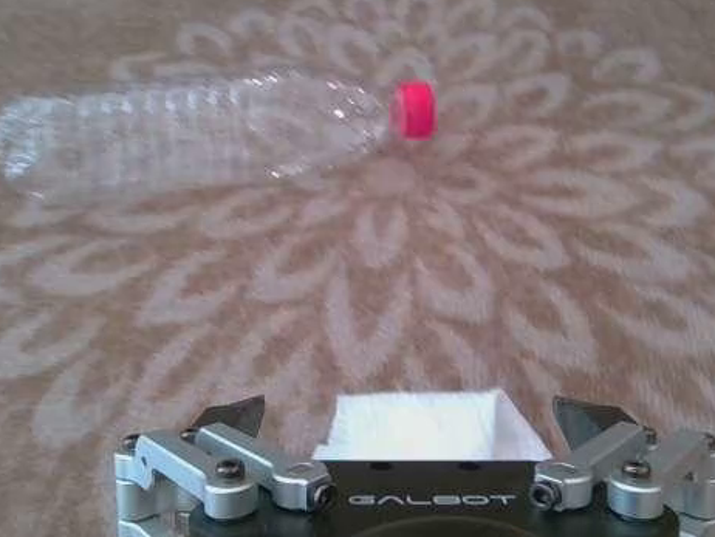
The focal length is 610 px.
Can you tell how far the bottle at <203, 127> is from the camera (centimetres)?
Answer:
I'd estimate 36.1 centimeters.
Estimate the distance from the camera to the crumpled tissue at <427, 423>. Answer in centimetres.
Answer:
25.0 centimeters or so.
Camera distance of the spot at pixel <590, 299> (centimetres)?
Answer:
It's about 29.5 centimeters away.
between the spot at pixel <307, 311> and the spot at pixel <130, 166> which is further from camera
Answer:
I'd go with the spot at pixel <130, 166>.
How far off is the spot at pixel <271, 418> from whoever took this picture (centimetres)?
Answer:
It's roughly 26.5 centimeters from the lens.
